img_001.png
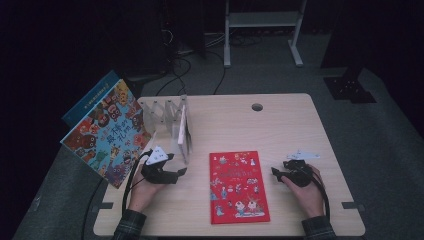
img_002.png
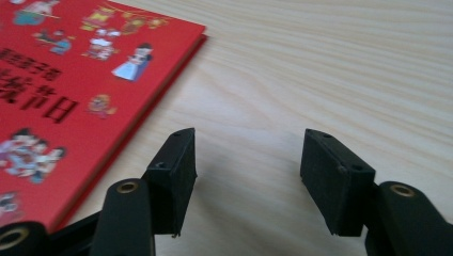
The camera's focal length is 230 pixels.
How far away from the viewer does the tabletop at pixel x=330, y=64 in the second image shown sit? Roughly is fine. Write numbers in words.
fourteen centimetres
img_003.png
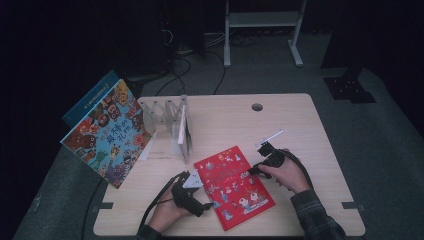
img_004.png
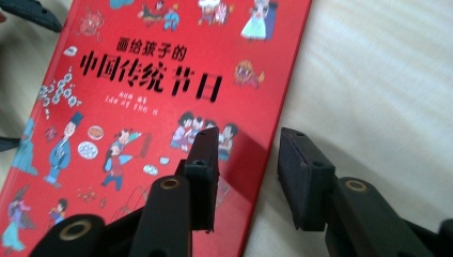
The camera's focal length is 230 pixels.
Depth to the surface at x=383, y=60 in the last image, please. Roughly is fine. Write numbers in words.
eleven centimetres
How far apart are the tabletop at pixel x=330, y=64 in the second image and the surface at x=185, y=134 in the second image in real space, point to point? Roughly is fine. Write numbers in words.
eleven centimetres
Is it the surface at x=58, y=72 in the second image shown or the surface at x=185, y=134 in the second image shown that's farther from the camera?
the surface at x=58, y=72 in the second image shown
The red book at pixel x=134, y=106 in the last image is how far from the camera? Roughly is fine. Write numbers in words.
fifteen centimetres
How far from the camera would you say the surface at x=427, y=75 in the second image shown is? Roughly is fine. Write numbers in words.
thirteen centimetres
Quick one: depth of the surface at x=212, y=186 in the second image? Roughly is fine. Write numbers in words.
eleven centimetres
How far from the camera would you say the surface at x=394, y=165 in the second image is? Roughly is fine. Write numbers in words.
eleven centimetres
